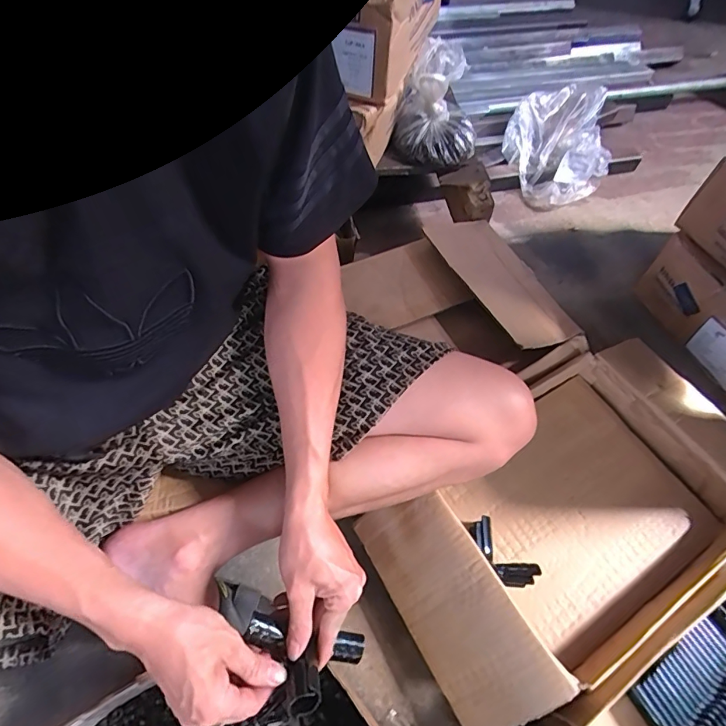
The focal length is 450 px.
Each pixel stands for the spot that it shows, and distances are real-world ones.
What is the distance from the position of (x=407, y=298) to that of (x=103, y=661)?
61.6cm

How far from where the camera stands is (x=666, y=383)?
652 mm

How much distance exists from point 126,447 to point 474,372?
0.363 metres

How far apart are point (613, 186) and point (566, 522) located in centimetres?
84.4

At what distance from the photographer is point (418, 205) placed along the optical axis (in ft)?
3.158

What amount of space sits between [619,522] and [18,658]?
69.9 centimetres

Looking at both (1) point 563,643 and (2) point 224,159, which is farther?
(1) point 563,643

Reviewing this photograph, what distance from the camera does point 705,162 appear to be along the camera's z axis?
40.74 inches

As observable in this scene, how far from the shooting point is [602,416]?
25.83 inches

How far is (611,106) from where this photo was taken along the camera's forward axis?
3.428 feet

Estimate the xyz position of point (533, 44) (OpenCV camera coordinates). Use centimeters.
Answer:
(46.6, -87.3, 123.7)

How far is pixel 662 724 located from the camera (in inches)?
18.25

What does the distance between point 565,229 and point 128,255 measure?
2.955 ft

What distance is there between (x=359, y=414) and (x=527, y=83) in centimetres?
101.8

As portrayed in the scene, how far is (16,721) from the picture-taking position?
0.504m

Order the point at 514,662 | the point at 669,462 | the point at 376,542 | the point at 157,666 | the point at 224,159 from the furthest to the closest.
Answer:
the point at 669,462, the point at 376,542, the point at 514,662, the point at 157,666, the point at 224,159

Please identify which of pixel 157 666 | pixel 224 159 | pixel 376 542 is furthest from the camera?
pixel 376 542

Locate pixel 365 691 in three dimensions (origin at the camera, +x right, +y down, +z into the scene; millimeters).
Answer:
(2, 393, 540)

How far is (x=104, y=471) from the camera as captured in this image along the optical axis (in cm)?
44.1

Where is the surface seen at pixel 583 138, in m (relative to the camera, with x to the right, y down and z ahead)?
(0.461, -0.468, 0.941)

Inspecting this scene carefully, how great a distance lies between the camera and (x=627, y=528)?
0.576 m

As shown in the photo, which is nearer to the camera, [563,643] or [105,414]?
[105,414]

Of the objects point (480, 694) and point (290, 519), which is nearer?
point (290, 519)
